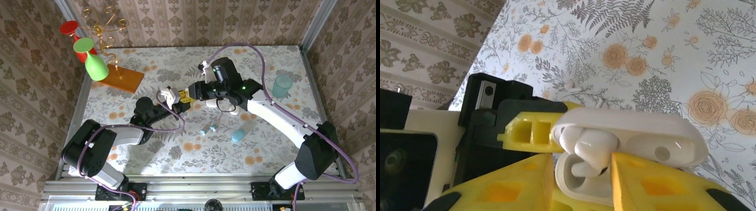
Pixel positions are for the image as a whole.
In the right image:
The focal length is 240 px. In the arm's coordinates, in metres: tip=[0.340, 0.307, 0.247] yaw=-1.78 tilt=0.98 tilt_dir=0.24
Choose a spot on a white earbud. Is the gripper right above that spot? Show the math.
White earbud: at (593, 148)
Where the gripper would land: (584, 164)
Error right in the image: about 0.006 m
Error up in the image: about 0.005 m
Image right, in the arm's axes = (cos(yaw), sin(yaw)) = (cos(-1.78), sin(-1.78)) = (-0.208, -0.978)
Image up, in the arm's axes = (-sin(yaw), cos(yaw)) = (0.978, -0.208)
Move = error right * image right + error up * image up = 0.006 * (-0.208, -0.978) + 0.005 * (0.978, -0.208) = (0.004, -0.007) m
New position = tip + move = (0.340, 0.307) + (0.004, -0.007) = (0.344, 0.300) m
Distance to move = sqrt(0.004^2 + (-0.007)^2) = 0.008 m
Lined up (within 0.02 m)? 0.008 < 0.02, so yes
